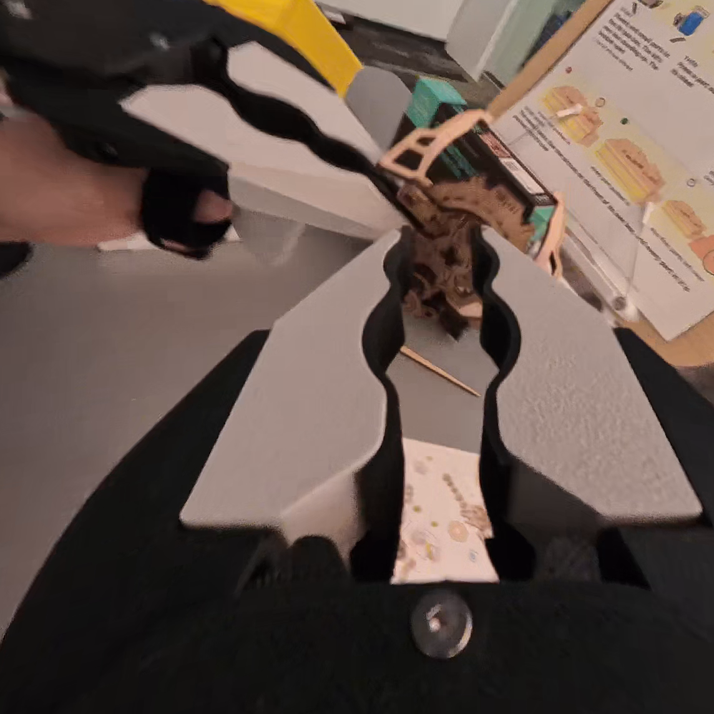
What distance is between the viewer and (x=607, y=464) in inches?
2.68

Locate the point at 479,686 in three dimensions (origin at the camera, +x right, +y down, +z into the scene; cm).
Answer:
(1.2, 2.9, 5.0)

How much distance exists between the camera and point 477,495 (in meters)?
0.406

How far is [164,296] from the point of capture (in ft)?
1.397

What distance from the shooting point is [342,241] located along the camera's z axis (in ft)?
1.749

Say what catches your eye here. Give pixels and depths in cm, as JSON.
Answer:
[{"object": "model", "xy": [444, 270], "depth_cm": 16.5}, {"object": "toothpick", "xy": [439, 371], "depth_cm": 46.6}]

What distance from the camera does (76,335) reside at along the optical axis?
38.7 cm

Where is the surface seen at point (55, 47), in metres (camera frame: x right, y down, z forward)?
(-0.094, -0.100, 0.165)

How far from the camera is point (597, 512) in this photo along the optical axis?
63 mm

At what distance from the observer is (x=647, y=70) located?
14.81 inches

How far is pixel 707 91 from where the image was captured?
343 mm
